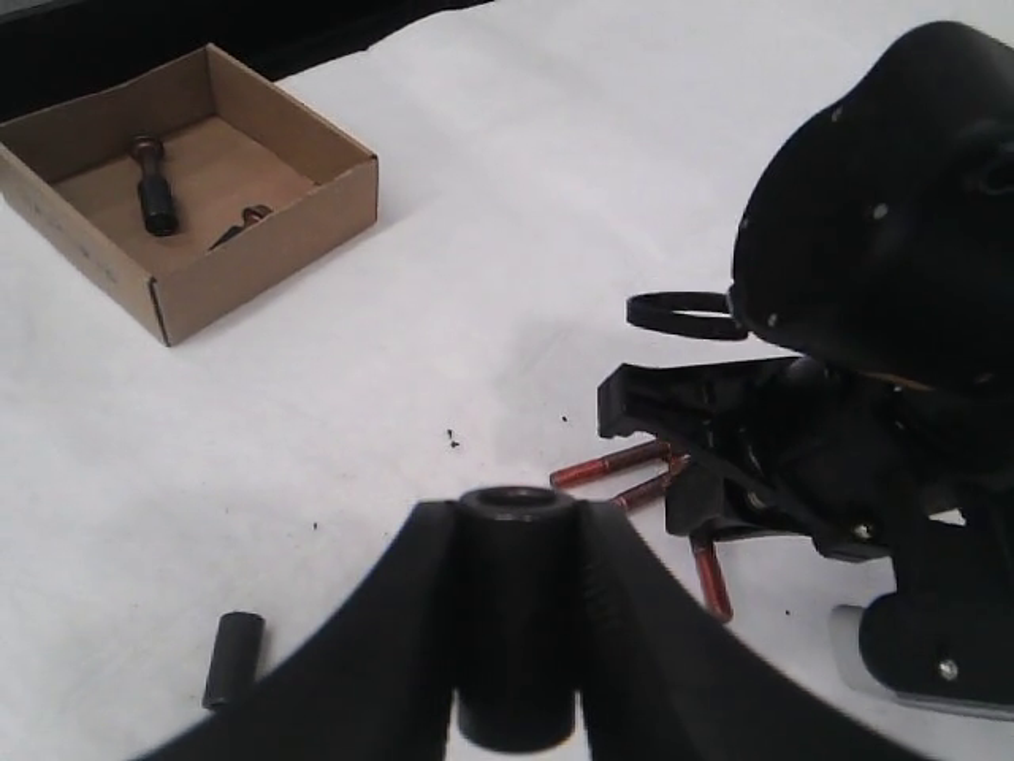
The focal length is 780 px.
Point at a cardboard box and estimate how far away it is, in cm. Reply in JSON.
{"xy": [244, 146], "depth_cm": 50.8}
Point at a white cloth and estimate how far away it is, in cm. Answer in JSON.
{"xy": [575, 149], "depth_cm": 56.2}
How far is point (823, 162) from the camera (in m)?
0.178
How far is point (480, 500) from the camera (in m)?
0.114
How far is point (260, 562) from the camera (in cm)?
33.9
